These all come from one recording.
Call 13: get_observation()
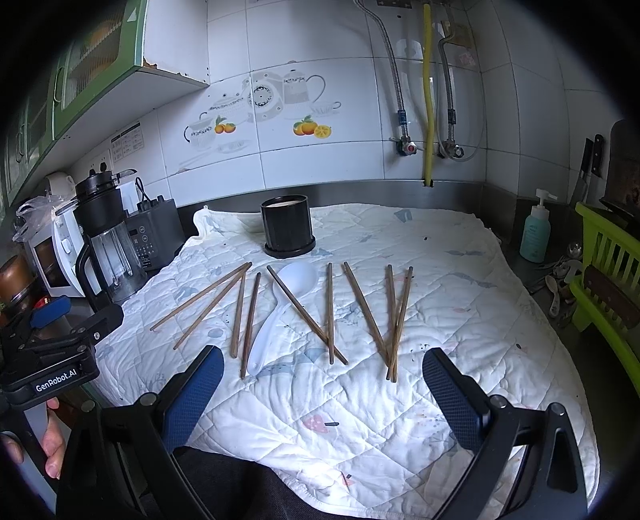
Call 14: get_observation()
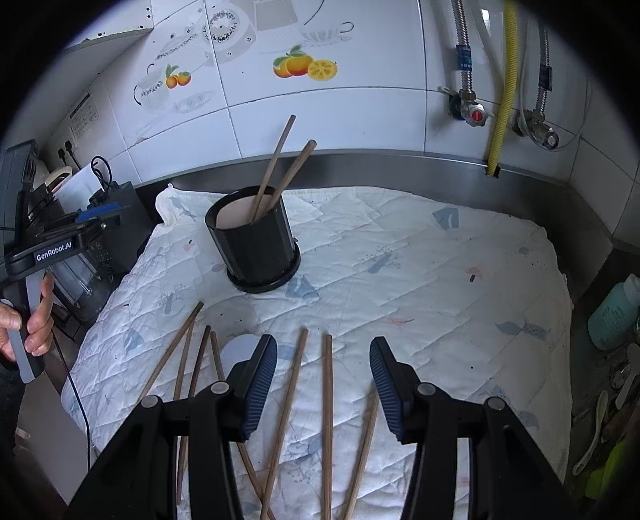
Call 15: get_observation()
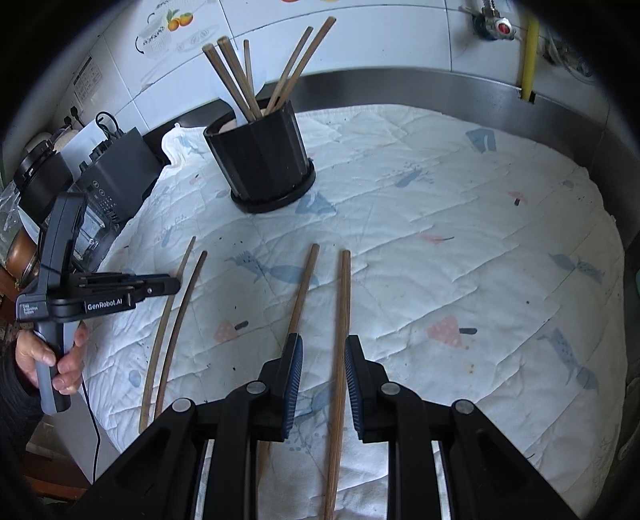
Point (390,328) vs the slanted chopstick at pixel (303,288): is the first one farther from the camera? No
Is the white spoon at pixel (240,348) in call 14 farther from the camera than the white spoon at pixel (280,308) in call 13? No
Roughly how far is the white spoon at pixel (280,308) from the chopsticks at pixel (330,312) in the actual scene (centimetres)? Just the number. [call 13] 7.6
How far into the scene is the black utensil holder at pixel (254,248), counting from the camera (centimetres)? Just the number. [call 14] 28.6
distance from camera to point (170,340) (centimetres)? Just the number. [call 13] 30.7
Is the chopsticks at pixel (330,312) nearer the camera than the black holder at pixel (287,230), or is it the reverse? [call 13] chopsticks
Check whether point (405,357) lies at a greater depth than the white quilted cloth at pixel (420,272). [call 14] No
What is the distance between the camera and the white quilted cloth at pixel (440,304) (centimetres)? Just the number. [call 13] 32.1
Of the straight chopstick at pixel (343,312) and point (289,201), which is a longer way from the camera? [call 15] point (289,201)
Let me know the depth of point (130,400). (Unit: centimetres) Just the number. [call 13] 23.1
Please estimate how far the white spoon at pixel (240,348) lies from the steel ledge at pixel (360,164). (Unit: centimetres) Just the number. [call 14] 32.4
